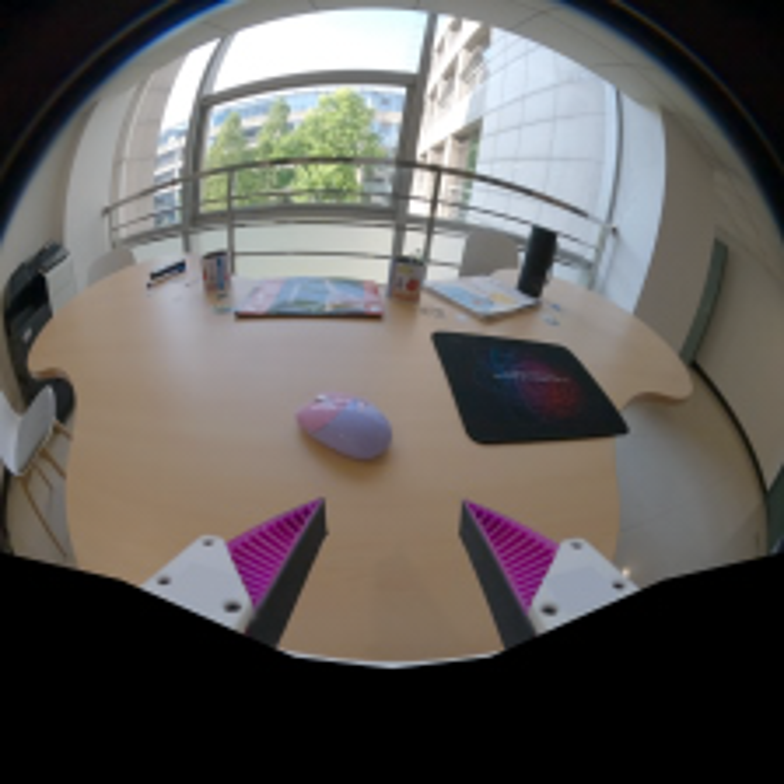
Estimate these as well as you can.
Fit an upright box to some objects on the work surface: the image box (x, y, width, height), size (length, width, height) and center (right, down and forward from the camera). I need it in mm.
pink computer mouse: [298, 392, 94, 66]; [94, 45, 39]; [-48, 36, 299] mm

